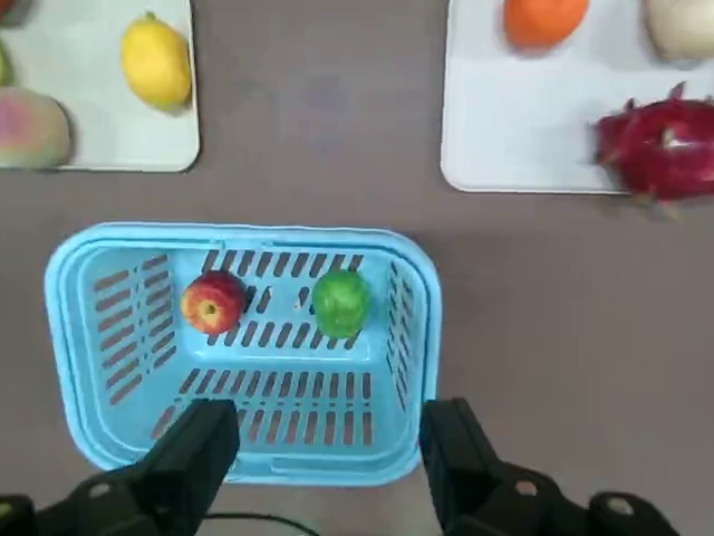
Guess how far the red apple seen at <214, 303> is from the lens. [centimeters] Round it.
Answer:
It's about 47cm away.
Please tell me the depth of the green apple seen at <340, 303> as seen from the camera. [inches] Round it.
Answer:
About 18in.
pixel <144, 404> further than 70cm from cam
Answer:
No.
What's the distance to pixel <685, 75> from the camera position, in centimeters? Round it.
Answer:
46cm or so.
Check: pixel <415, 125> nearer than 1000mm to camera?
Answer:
Yes.
